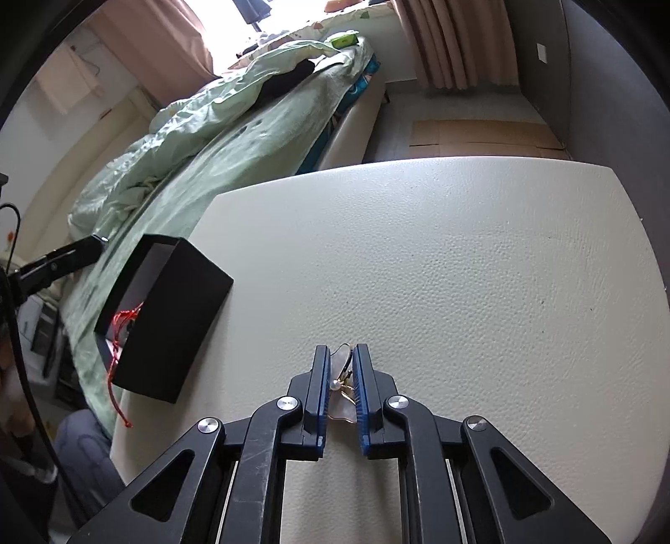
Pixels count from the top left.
| estimated 3D distance, the butterfly brooch at [344, 377] to the surface at [474, 100] | 153 cm |
| the worktop at [461, 260] → the surface at [253, 235] length | 17 cm |
| est. distance the surface at [413, 278] to the table at [482, 268] | 4 cm |
| d(the surface at [186, 427], the surface at [273, 233]) | 17 cm |
| the butterfly brooch at [344, 377] camera distance | 12 cm |
| the worktop at [461, 260] camera depth | 13 cm |
